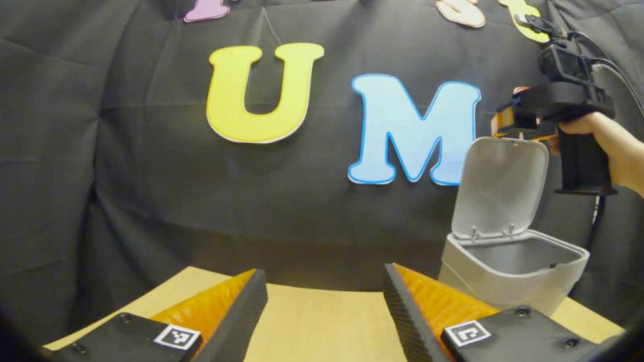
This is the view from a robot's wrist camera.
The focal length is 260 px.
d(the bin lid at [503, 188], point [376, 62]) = 20.0 inches.
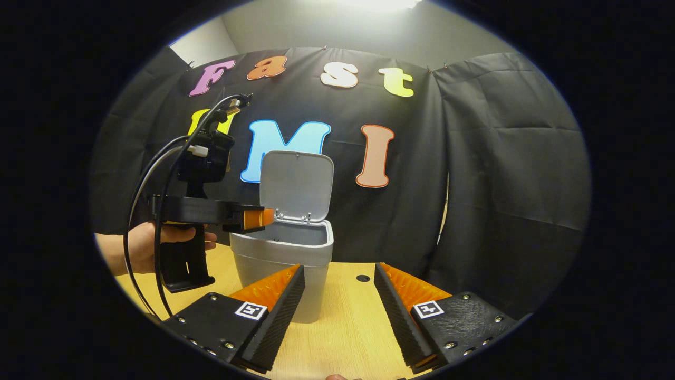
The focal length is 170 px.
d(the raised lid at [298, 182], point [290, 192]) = 1.5 inches.
